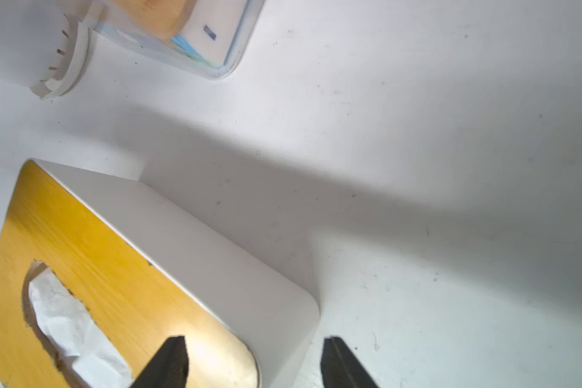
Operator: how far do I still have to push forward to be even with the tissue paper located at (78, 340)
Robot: About 4.6 cm.
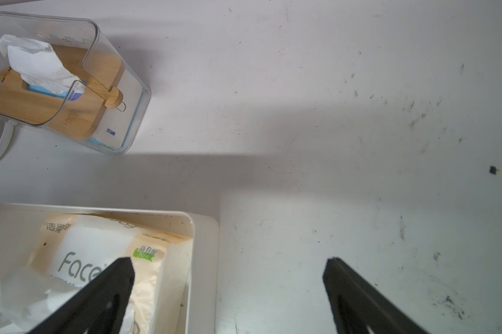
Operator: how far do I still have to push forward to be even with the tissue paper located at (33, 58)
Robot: About 15.8 cm.
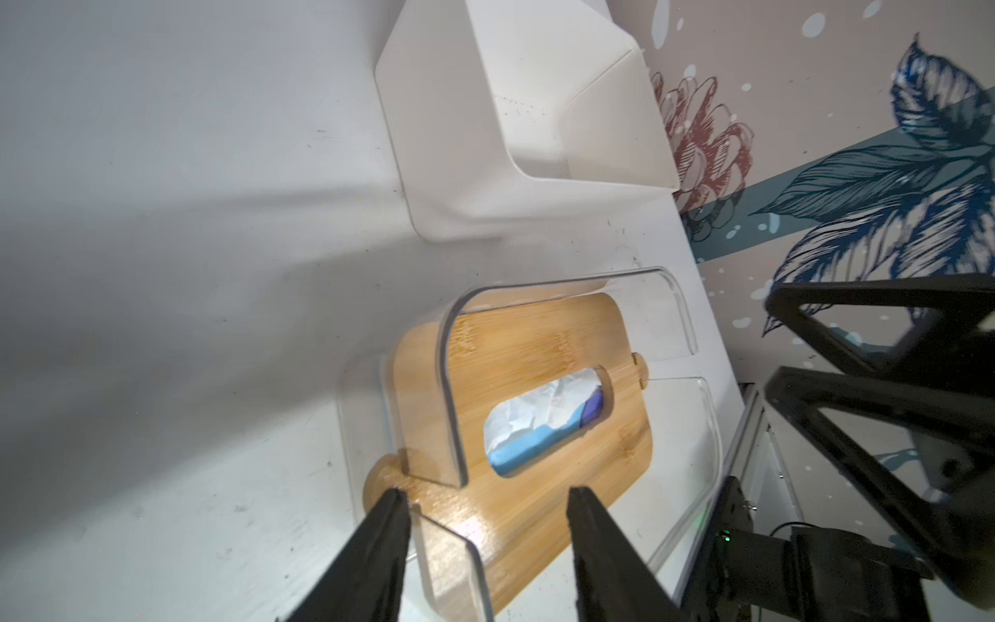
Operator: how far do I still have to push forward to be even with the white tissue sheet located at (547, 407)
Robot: About 7.8 cm.
